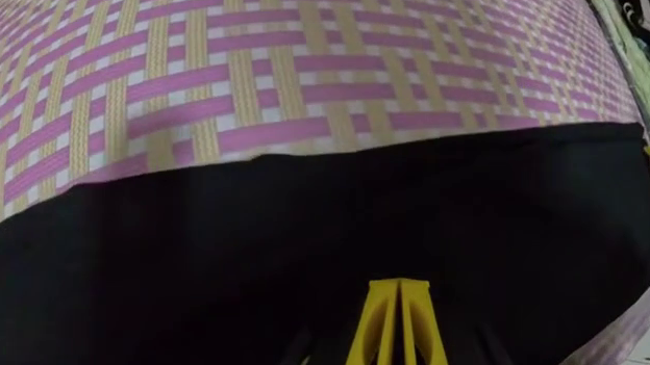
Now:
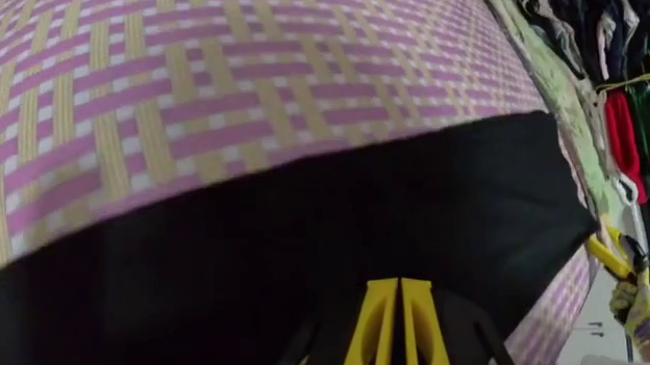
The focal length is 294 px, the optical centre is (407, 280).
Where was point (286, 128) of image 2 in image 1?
[408, 95]
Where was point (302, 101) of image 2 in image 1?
[423, 74]
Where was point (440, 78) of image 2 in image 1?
[546, 75]
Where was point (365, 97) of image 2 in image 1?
[478, 80]
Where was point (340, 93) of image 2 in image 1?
[456, 72]
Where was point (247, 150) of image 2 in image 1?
[371, 107]
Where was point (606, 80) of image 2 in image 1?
out of view
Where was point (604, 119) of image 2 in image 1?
out of view
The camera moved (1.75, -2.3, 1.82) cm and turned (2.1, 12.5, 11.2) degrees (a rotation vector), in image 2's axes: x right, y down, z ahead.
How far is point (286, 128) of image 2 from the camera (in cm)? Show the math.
Match in image 1: (408, 95)
Lens distortion: too large to triangulate
Depth ≈ 20.5 cm
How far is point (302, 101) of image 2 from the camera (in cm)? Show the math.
Match in image 1: (423, 74)
Lens distortion: too large to triangulate
Depth ≈ 21.6 cm
